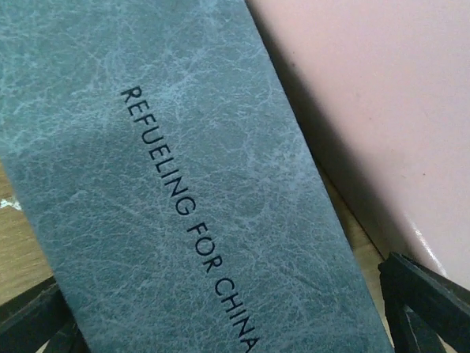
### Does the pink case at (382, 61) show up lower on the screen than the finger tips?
No.

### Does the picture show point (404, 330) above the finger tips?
No.

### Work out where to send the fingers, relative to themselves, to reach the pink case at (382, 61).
Right: 1.4 inches, up: 2.4 inches, forward: 0.5 inches.

